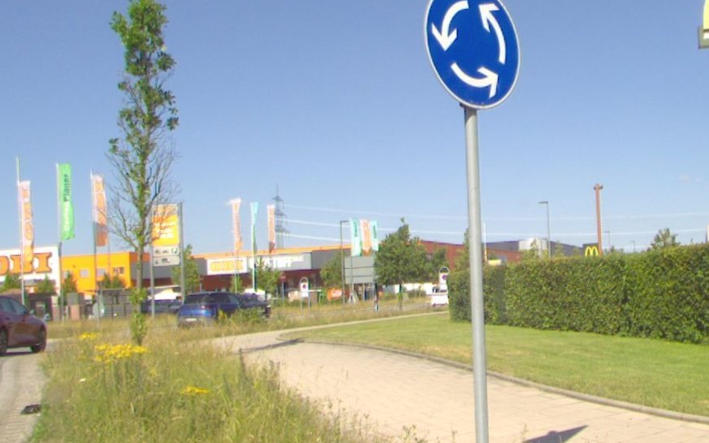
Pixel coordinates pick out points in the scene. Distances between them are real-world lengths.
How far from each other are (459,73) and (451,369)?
8.38 metres

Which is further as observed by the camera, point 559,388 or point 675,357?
point 675,357

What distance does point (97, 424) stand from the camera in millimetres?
7713

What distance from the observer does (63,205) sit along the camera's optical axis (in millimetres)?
51497

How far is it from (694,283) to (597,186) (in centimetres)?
2747

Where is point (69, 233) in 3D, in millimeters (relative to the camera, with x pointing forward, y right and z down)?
(51147, -16979, 792)

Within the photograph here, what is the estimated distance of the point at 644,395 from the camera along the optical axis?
8010 mm

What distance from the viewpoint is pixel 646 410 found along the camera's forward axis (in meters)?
7.22

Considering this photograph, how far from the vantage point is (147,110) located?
14.1 metres

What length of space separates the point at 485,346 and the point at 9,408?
7597 millimetres

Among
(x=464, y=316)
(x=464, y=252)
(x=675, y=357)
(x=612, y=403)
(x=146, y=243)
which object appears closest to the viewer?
(x=612, y=403)

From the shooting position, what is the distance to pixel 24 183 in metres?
48.7

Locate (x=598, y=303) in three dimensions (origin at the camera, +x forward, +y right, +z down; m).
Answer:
(16.04, 5.05, 1.63)

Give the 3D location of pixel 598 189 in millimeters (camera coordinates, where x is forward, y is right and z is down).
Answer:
(39212, 12236, -1587)

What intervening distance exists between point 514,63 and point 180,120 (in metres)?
11.2

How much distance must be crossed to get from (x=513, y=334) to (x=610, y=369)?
698cm

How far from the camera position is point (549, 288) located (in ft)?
59.1

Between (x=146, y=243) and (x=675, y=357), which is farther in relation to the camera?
(x=146, y=243)

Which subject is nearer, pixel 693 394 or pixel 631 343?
pixel 693 394

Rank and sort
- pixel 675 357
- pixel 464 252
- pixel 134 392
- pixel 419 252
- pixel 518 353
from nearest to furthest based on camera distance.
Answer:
pixel 134 392
pixel 675 357
pixel 518 353
pixel 419 252
pixel 464 252

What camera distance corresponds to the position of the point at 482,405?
8325 mm

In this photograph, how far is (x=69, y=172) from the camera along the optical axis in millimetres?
51246

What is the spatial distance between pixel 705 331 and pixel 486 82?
10555mm
